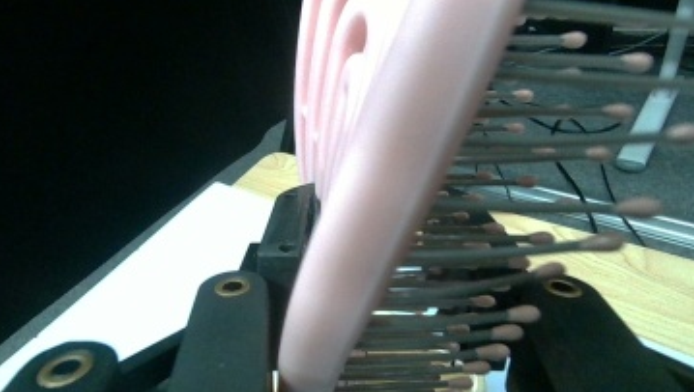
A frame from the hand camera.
Input: At what distance from the camera does the spot at pixel [602, 172] appear? Use meters.
Output: 1.218 m
Input: Is distance camera to the spot at pixel [105, 265] smaller than 3 m? Reply YES or NO.
Output: YES
Input: Of the spot at pixel [200, 338] and the spot at pixel [679, 153], which one is farther from the camera?
Output: the spot at pixel [679, 153]
Input: What's the camera depth reading for the spot at pixel [176, 33]? Use meters.
Output: 1.034 m
Input: Where along the depth axis is the spot at pixel [68, 136], counting from the camera? Use meters.
Output: 0.903 m
Input: Measure the spot at pixel [105, 265] to the spot at pixel [68, 136], straight line. Use meters.
Output: 0.355 m
Input: Tell me the distance from the viewpoint to the spot at pixel [200, 111]. Use meters.
Output: 1.167 m
